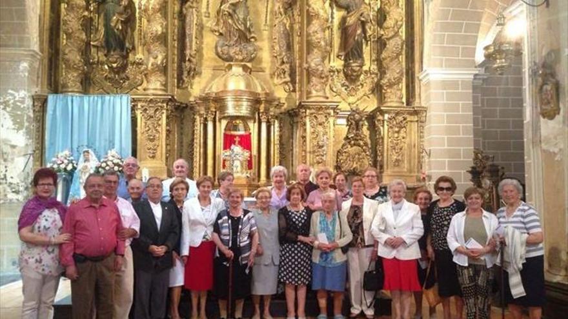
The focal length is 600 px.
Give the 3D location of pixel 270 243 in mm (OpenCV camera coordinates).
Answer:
(-130, 830, 5848)

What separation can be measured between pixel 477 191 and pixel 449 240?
52 cm

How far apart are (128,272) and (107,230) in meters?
0.62

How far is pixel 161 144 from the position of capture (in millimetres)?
10438

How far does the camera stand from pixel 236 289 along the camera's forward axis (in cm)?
581

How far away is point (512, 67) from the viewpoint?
1261 centimetres

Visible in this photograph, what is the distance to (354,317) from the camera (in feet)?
19.6

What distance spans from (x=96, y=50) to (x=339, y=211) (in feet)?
22.3

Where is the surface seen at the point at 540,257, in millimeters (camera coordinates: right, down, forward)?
(2284, 873, 5301)

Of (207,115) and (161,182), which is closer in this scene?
(161,182)

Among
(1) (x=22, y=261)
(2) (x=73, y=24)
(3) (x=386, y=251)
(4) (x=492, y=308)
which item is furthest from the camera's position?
(2) (x=73, y=24)

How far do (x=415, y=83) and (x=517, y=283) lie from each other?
6248 mm

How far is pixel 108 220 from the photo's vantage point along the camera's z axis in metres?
4.80

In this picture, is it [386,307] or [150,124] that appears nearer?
[386,307]

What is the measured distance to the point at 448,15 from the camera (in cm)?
1043

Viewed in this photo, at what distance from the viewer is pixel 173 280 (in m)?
5.67

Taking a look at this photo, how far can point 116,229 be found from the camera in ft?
16.0

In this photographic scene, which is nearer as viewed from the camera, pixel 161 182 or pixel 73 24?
pixel 161 182

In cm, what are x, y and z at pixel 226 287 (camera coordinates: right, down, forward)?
(-56, 125, 580)

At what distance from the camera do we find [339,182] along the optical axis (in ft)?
21.6

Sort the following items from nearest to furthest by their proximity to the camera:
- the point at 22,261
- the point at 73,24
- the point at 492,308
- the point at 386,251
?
1. the point at 22,261
2. the point at 386,251
3. the point at 492,308
4. the point at 73,24

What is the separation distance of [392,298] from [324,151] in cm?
494

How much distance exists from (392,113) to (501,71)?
210 centimetres
